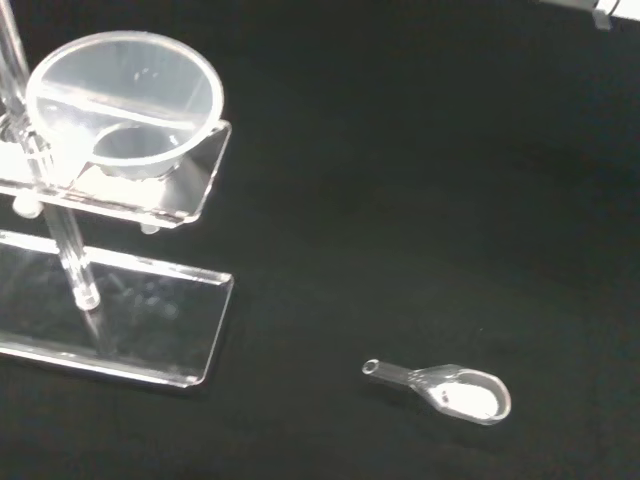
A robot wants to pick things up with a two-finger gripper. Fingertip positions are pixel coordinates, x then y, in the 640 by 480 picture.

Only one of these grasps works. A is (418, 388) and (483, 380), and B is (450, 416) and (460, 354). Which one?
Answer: B

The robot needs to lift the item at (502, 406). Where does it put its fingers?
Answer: [[429, 409], [440, 359]]

